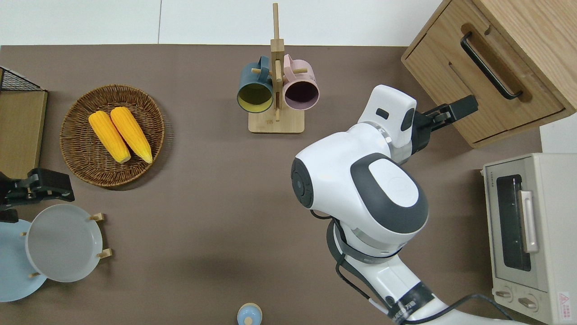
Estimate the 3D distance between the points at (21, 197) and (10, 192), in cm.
2.3
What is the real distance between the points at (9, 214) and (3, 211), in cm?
1.1
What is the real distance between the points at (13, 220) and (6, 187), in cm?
13.6
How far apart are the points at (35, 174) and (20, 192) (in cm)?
3.2
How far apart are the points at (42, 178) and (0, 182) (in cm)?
4.4
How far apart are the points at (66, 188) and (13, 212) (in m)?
0.128
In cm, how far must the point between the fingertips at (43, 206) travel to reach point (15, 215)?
4.3
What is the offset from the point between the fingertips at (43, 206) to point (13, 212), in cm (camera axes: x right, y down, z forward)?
-4.2, 0.9, -0.9
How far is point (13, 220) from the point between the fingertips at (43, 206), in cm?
4.4
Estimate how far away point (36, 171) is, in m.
0.431
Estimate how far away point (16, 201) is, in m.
0.433
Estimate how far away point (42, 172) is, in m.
0.436
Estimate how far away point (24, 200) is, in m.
0.442
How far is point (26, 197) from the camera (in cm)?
44.4
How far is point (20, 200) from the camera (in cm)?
43.7
